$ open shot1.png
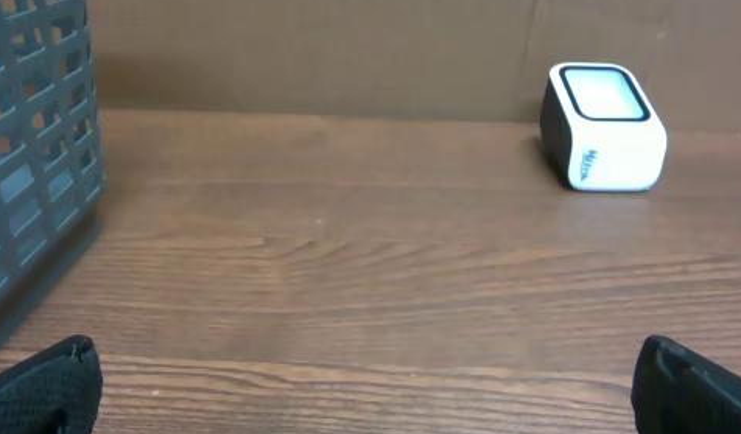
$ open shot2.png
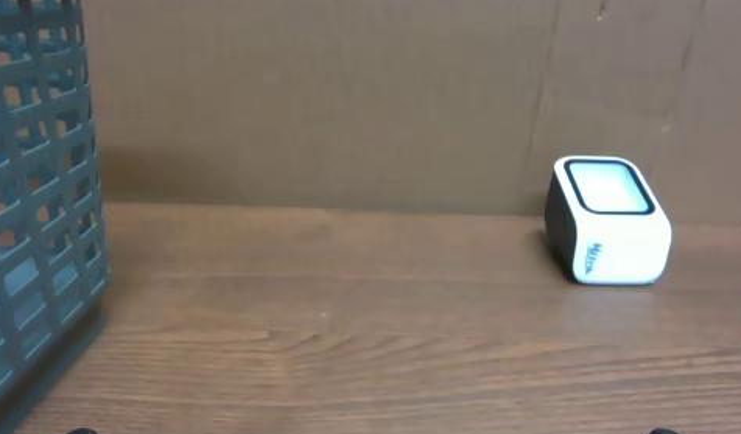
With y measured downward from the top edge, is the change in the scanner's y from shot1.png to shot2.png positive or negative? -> positive
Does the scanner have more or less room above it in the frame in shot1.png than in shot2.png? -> less
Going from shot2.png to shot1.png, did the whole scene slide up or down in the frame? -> up
